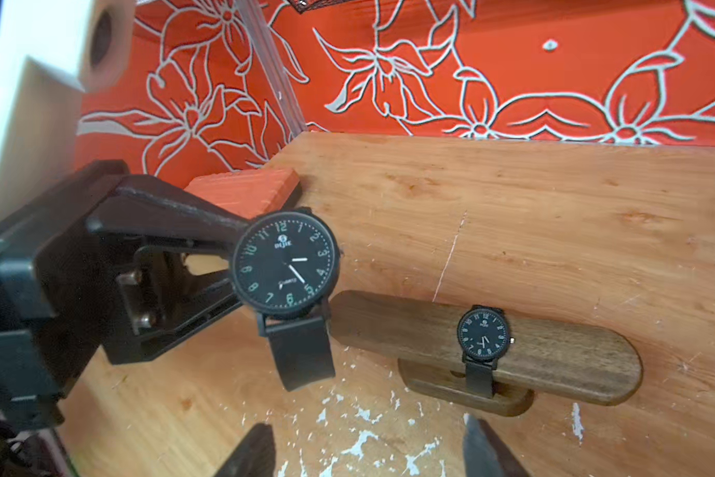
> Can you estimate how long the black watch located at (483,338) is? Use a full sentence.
Measured along its longest side, the black watch located at (483,338) is about 5.4 centimetres.
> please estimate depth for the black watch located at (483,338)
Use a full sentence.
The black watch located at (483,338) lies at roughly 23.1 centimetres from the camera.
